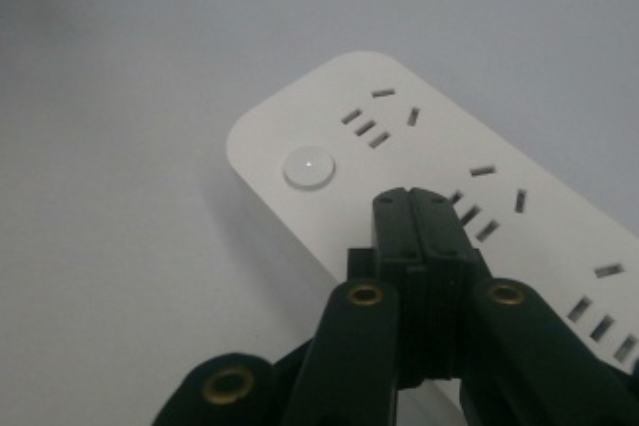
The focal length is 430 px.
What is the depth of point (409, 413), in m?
0.10
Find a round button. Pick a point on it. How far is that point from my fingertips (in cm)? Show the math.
Where the fingertips would meet: at (394, 224), depth ≈ 11.2 cm
Round button: at (306, 170), depth ≈ 12.4 cm
Ahead = object depth - fingertip depth = 12.4 - 11.2 = 1.2 cm
Right of the fingertips ≈ -2.4 cm
Down from the fingertips ≈ -1.5 cm
Distance = sqrt(ahead^2 + right^2 + down^2) = sqrt(1.2^2 + (-2.4)^2 + (-1.5)^2) = 3.1 cm
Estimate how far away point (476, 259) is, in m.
0.07
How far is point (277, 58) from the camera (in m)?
0.20
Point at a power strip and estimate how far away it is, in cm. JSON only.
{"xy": [496, 221], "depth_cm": 11.7}
